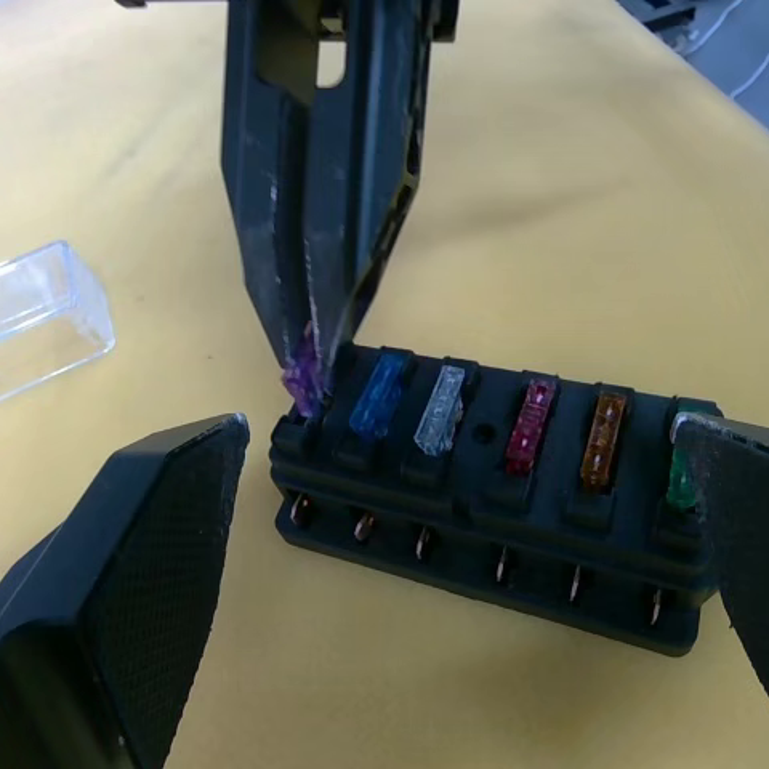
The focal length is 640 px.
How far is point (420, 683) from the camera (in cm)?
12.4
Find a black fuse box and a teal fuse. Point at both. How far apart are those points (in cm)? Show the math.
Black fuse box: pixel (609, 561), depth ≈ 11.7 cm
Teal fuse: pixel (377, 404), depth ≈ 13.5 cm
Difference in the image plane ≈ 5.2 cm
Depth difference = 13.5 - 11.7 = 1.8 cm
Straight-line distance = sqrt(difference in the image plane^2 + depth difference^2) = sqrt(5.2^2 + 1.8^2) = 5.5 cm
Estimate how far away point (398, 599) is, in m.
0.136
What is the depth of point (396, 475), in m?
0.130
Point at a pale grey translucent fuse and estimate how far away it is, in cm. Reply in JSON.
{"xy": [434, 436], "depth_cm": 12.9}
